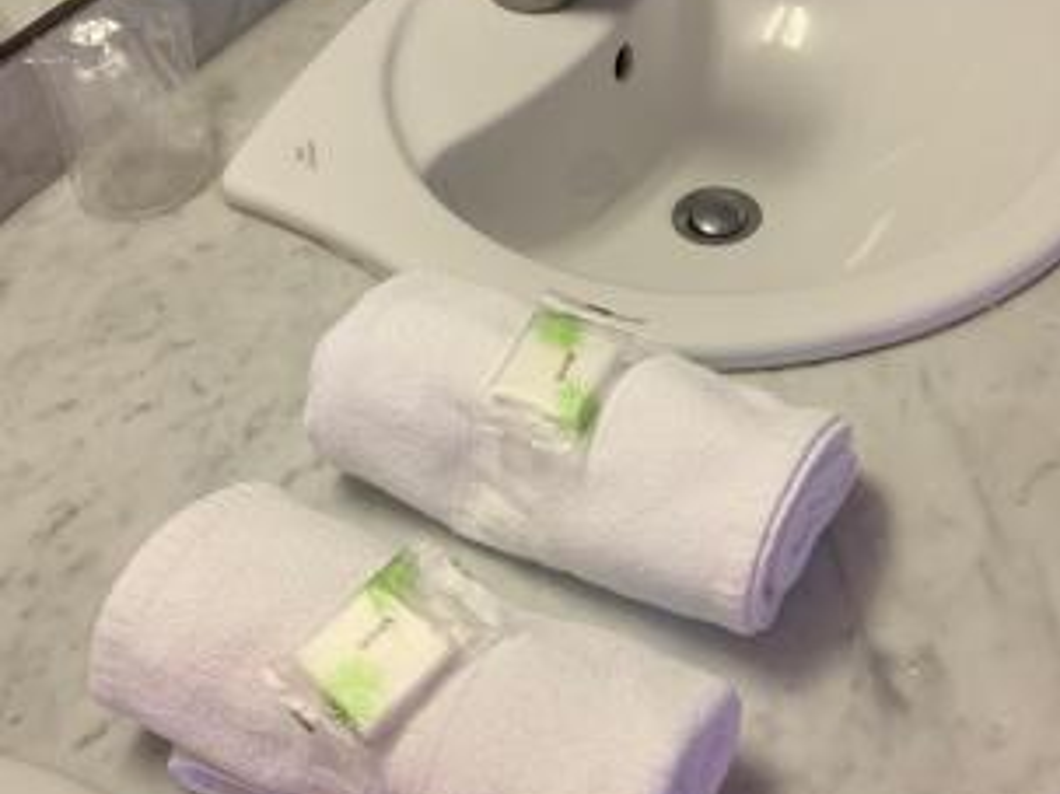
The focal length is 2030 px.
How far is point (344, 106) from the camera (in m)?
0.944
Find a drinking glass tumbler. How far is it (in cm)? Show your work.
Location: (127, 106)
Edge pixels: (106, 1), (152, 215)
Size in the image = √((152 − 106)² + (215 − 1)²) = 219 px
True size ≈ 10.0 cm
Depth = focal length × true size ÷ size in the image = 2030 × 10.0 ÷ 219 = 92.7 cm
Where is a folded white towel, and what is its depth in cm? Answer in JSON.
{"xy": [463, 760], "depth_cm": 67.7}
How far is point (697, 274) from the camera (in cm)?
105.5
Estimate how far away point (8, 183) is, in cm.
91.7
